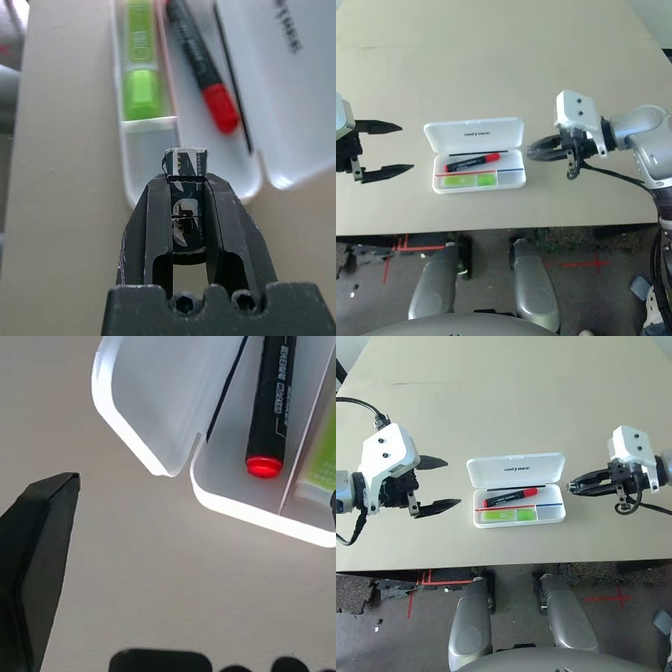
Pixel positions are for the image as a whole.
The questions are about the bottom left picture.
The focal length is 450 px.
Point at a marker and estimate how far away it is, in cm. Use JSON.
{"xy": [274, 377], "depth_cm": 22.7}
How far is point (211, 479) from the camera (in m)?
0.223
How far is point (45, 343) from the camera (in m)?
0.284
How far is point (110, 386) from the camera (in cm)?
14.7
